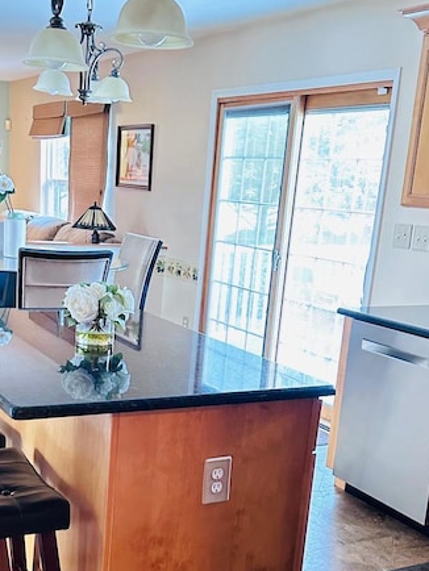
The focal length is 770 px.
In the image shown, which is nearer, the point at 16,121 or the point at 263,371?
the point at 263,371

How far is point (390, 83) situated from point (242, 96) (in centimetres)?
136

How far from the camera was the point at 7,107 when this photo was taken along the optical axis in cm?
987

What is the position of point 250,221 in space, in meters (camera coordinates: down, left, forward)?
(-0.42, -0.24, 5.34)

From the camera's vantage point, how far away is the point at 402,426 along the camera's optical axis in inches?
132

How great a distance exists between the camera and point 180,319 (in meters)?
6.06

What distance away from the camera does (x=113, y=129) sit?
7.10 metres

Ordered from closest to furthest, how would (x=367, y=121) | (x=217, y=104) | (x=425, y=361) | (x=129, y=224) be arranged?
(x=425, y=361) < (x=367, y=121) < (x=217, y=104) < (x=129, y=224)

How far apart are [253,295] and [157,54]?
7.55ft

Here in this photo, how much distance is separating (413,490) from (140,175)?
405cm

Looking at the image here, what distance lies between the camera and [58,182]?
28.9 feet

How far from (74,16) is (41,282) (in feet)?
8.04

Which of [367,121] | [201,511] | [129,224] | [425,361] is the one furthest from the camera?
[129,224]

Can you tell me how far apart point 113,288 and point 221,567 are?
0.85 meters

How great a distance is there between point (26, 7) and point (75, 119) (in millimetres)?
2597

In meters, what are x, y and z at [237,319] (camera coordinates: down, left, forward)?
(0.24, -0.16, 5.49)

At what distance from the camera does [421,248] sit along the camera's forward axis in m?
3.95

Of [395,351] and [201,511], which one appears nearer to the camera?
[201,511]

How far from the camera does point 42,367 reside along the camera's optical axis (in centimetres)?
207

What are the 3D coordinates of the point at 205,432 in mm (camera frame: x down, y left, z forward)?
(382, 22, 1977)

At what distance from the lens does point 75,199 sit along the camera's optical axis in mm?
7825

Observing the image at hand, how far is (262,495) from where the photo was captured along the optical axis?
2104mm

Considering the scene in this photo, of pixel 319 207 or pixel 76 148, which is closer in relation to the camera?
pixel 319 207
